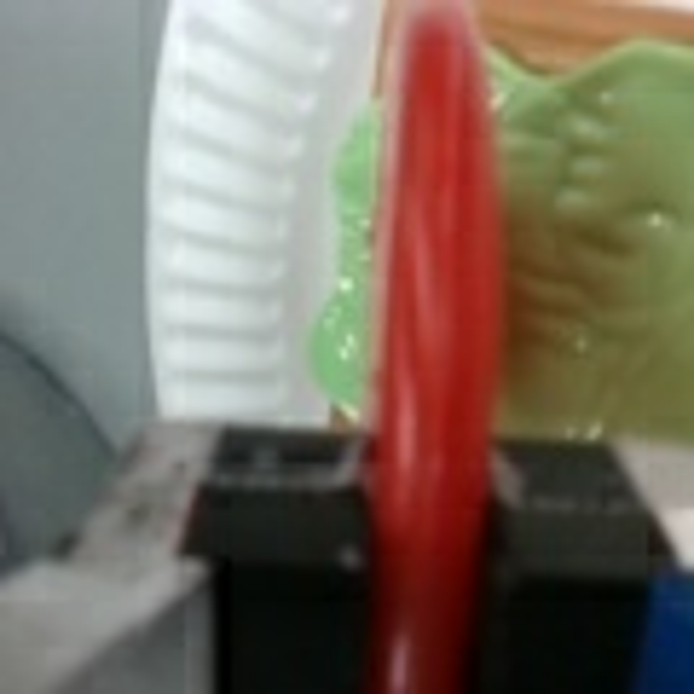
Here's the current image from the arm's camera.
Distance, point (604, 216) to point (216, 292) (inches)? It comes to 3.3 in.
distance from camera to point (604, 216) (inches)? 3.8 in, roughly.
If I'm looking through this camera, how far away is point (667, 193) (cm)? 9.1 cm.
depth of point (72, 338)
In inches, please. Roughly 9.3 in from the viewpoint.
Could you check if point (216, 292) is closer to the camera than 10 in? Yes.
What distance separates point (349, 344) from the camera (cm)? It's roughly 12.5 cm from the lens.
